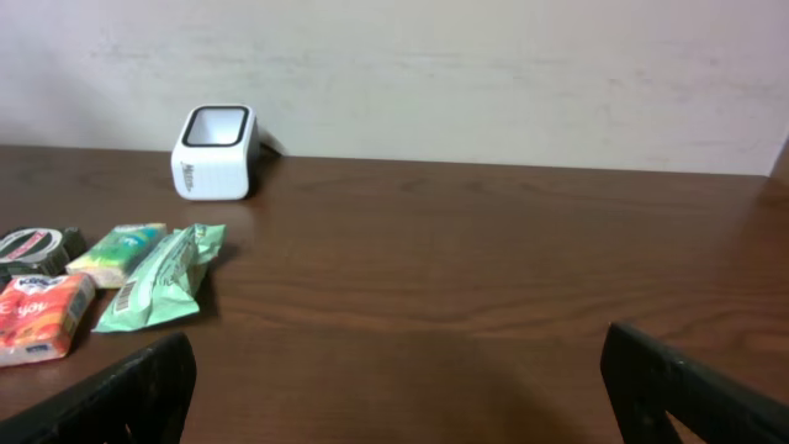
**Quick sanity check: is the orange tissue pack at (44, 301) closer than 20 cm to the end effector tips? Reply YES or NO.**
NO

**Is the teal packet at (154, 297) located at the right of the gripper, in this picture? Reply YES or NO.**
NO

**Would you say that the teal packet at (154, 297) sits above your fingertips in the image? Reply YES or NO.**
YES

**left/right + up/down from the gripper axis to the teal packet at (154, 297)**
left: 17.8 cm; down: 10.5 cm

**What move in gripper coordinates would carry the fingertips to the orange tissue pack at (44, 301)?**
left: 25.9 cm; down: 10.7 cm; forward: 17.0 cm

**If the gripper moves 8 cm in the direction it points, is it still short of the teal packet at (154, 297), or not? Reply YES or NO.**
YES

